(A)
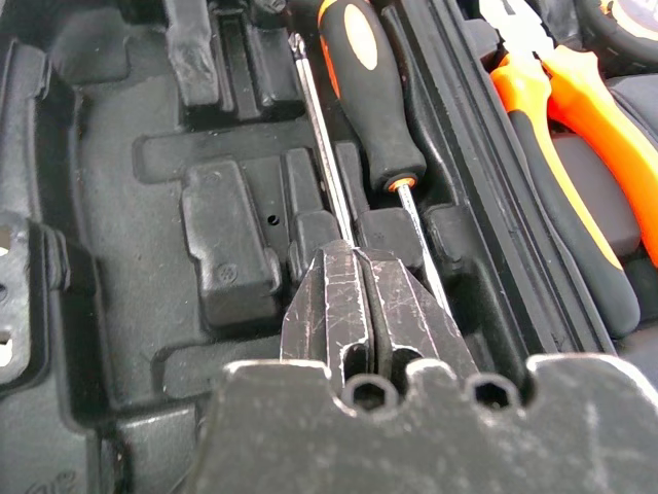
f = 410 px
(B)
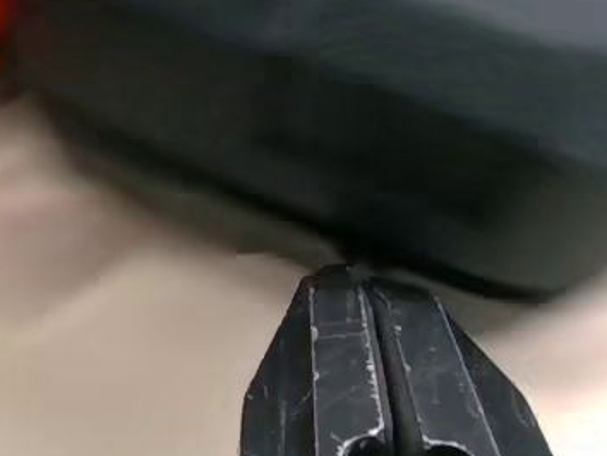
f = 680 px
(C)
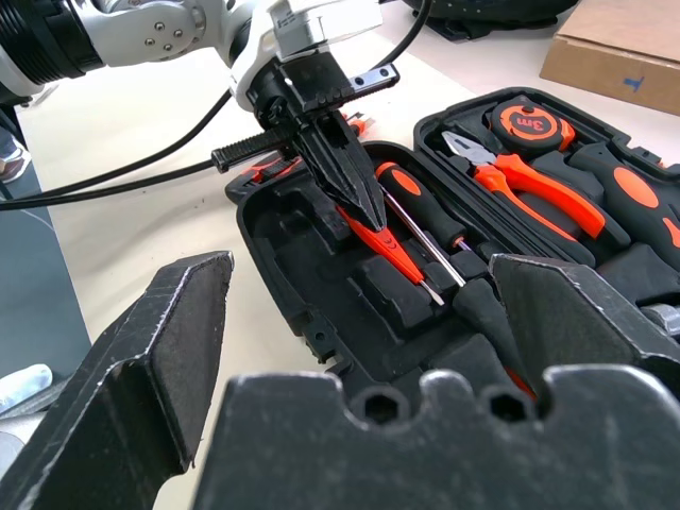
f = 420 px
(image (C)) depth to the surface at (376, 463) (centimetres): 4.3
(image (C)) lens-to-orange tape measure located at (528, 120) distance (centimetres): 33.7
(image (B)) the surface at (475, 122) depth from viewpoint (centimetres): 7.2
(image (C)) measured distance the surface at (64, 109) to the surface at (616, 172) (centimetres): 48.4
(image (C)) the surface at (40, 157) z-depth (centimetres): 36.2
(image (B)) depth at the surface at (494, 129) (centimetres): 7.2
